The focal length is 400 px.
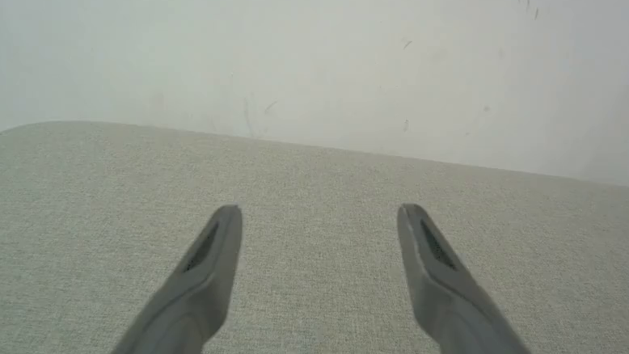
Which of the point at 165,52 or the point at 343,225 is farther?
the point at 165,52

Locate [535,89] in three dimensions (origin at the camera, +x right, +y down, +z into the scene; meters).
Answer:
(0.348, -0.138, 0.607)

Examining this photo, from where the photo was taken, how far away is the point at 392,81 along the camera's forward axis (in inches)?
23.97

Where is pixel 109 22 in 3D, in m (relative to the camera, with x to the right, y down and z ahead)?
(-0.298, -0.224, 0.574)

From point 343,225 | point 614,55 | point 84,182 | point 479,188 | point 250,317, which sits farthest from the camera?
point 614,55

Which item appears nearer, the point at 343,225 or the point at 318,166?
the point at 343,225

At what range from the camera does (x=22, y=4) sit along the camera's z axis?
56.2cm

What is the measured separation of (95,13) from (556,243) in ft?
2.123

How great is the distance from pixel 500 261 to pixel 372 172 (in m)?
0.163

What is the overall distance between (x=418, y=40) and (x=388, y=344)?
0.463 m

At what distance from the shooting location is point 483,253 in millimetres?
323

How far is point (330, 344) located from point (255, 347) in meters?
0.043

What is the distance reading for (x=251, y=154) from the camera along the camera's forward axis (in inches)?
17.38

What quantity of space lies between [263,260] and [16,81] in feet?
1.911

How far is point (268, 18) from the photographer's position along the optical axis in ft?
1.860

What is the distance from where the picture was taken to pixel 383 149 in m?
0.668

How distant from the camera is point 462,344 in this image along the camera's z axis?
2.58 inches

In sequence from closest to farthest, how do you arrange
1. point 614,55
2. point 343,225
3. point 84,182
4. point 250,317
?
point 250,317 → point 343,225 → point 84,182 → point 614,55

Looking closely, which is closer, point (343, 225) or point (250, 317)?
point (250, 317)

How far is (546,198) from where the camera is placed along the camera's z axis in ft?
1.409

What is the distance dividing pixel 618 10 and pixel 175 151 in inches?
25.29

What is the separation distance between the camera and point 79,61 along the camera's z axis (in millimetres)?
605

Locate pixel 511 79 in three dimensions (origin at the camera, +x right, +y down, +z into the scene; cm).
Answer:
(30.6, -15.2, 60.2)
